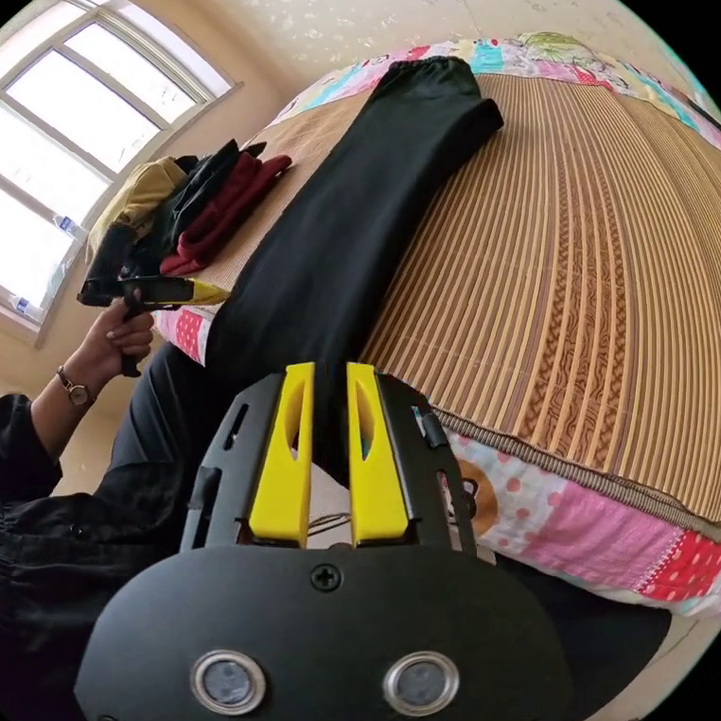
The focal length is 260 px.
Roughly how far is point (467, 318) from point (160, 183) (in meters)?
0.784

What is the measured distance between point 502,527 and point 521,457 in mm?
54

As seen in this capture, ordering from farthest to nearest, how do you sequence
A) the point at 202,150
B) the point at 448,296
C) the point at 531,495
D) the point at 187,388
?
1. the point at 202,150
2. the point at 187,388
3. the point at 448,296
4. the point at 531,495

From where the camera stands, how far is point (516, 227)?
228mm

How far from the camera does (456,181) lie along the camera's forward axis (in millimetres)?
291

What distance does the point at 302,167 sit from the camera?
509mm

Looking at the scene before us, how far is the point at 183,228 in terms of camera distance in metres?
0.401

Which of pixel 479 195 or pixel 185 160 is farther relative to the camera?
pixel 185 160

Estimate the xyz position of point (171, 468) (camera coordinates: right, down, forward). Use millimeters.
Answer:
(-283, 164, 312)

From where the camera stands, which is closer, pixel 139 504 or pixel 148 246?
pixel 139 504

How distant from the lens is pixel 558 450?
142 mm

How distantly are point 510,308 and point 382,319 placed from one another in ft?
0.371

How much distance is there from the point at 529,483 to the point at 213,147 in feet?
6.550

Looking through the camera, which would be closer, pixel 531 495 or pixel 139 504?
pixel 531 495

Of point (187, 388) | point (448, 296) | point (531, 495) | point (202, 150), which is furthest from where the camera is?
point (202, 150)

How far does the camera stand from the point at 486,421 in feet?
0.563

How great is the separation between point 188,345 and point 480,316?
43.6 centimetres

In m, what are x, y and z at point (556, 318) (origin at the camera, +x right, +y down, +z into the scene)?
(0.155, -0.034, 0.178)

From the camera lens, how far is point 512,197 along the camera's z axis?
9.69 inches

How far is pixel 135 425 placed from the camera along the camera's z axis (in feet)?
1.115

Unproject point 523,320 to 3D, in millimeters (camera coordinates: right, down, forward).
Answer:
(131, -33, 191)

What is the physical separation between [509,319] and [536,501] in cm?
13.5

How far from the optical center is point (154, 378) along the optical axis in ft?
1.323
